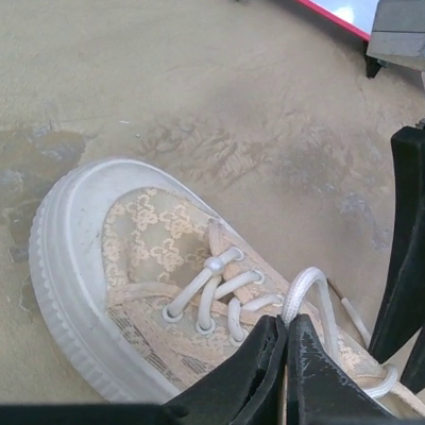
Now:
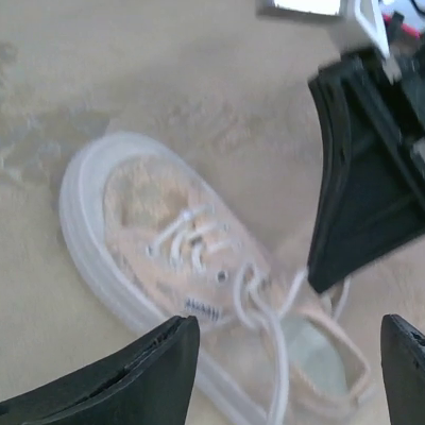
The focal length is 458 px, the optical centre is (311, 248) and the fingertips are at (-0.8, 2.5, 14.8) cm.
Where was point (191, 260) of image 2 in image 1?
[227, 323]
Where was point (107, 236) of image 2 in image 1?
[110, 297]
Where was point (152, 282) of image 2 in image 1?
[174, 355]
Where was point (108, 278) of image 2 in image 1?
[111, 355]
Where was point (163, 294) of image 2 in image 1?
[189, 369]
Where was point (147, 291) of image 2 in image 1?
[167, 368]
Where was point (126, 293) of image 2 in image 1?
[138, 373]
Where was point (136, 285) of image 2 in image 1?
[152, 361]
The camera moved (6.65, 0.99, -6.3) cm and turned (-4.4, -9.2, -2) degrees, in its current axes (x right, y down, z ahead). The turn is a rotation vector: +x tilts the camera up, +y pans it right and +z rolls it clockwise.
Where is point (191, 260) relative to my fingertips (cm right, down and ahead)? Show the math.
In image 1: (227, 323)
Lens distortion: small
Corrected for the turn = (227, 323) rotated by (4.4, 9.2, 2) degrees = (300, 285)
Parallax in x = 300 - 191 = 109 px
Pixels from centre = 300 - 311 = -11 px
Depth = (focal length × move right - pixels from centre × move ahead) / parallax = (458 × 6.65 - (-11) × (-6.3)) / 109 = (3045.7 - 69.3) / 109 = 2976.4 / 109 = 27.3 cm
Right of the camera = (x - centre x) × depth / focal length = (191 - 311) × 27.3 / 458 = -7.2 cm
Down from the camera = (y - centre y) × depth / focal length = (260 - 248) × 27.3 / 458 = 0.7 cm
From the fingertips = (right, down, depth) - fingertips = (-7.2, 0.7, 27.3) - (-0.8, 2.5, 14.8) = (-6.4, -1.8, 12.5) cm
Between the fingers? no
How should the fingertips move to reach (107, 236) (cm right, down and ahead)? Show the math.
In image 1: (110, 297)
Lens distortion: small
Corrected for the turn = (110, 297) rotated by (4.4, 9.2, 2) degrees = (192, 255)
Parallax in x = 192 - 107 = 85 px
Pixels from centre = 192 - 311 = -119 px
Depth = (focal length × move right - pixels from centre × move ahead) / parallax = (458 × 6.65 - (-119) × (-6.3)) / 85 = (3045.7 - 749.7) / 85 = 2296 / 85 = 27.0 cm
Right of the camera = (x - centre x) × depth / focal length = (107 - 311) × 27.0 / 458 = -12.0 cm
Down from the camera = (y - centre y) × depth / focal length = (236 - 248) × 27.0 / 458 = -0.7 cm
From the fingertips = (right, down, depth) - fingertips = (-12.0, -0.7, 27.0) - (-0.8, 2.5, 14.8) = (-11.2, -3.2, 12.2) cm
Between the fingers? no
